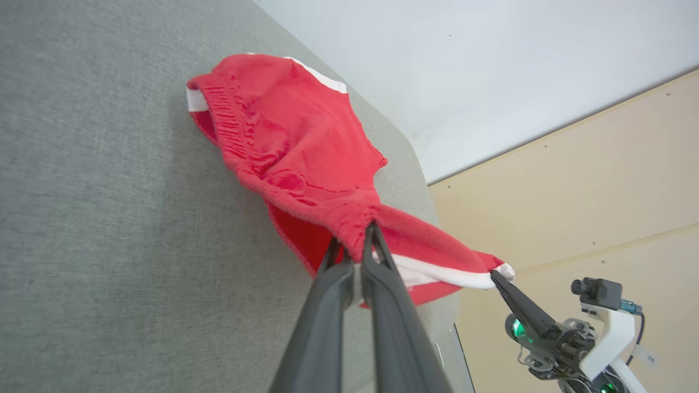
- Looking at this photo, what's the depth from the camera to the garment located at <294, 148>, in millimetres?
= 179
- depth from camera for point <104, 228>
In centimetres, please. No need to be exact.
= 13
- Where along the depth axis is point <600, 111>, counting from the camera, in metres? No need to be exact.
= 1.08
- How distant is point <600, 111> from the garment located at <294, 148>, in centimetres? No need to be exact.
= 145
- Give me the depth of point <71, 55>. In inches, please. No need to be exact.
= 5
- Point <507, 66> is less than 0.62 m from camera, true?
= no
